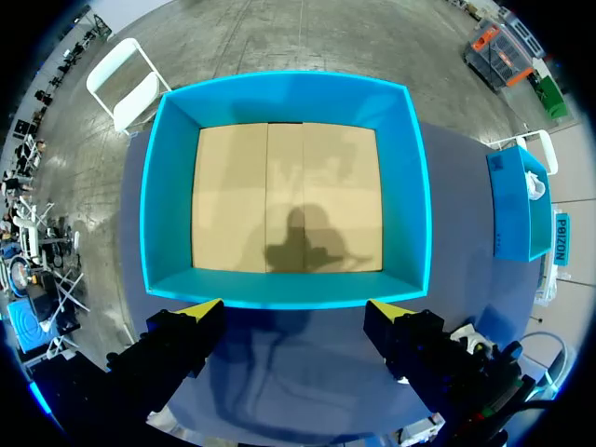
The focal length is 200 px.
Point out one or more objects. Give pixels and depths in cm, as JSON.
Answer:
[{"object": "shoebox", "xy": [279, 288], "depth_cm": 25.1}]

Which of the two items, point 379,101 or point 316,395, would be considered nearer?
point 379,101

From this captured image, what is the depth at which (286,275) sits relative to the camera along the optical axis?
320 mm

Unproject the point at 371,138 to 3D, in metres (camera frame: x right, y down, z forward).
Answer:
(0.147, -0.177, 0.339)

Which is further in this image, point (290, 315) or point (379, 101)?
point (290, 315)

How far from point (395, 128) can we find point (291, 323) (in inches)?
15.30

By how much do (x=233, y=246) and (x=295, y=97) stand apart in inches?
10.65

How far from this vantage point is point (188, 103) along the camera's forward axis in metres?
0.240

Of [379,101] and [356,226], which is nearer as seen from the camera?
[379,101]

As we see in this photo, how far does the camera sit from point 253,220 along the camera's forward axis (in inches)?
13.22

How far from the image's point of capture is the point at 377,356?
34.3 centimetres

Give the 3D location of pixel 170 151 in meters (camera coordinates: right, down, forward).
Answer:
(-0.198, -0.122, 0.248)

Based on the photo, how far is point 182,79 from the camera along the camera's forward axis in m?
1.080

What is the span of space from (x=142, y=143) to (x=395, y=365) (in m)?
0.569

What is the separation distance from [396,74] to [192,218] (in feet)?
5.941

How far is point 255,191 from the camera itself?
336mm

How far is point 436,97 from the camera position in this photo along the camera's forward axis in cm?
111.1

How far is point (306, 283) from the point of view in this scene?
0.276 m
